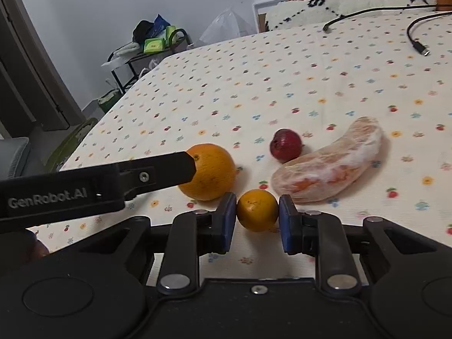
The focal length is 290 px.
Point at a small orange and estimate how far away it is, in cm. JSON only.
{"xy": [256, 207], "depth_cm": 12.4}
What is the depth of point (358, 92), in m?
0.26
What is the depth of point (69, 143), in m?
2.17
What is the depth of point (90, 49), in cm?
207.8
